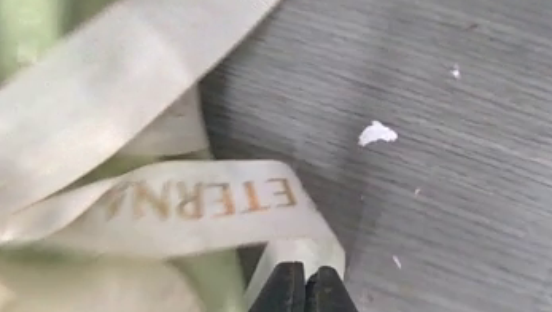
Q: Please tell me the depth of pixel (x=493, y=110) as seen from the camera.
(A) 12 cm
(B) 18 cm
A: B
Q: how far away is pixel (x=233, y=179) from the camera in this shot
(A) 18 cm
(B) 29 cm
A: A
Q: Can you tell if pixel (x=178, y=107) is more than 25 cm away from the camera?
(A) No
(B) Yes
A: A
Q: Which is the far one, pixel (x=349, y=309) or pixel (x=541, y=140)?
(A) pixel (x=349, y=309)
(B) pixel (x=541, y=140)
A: B
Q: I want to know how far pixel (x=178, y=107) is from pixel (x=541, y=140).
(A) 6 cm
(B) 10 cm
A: B
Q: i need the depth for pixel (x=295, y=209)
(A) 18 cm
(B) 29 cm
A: A
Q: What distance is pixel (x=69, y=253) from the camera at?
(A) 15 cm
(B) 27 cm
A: A
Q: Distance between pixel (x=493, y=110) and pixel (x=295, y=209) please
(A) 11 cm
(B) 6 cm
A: B
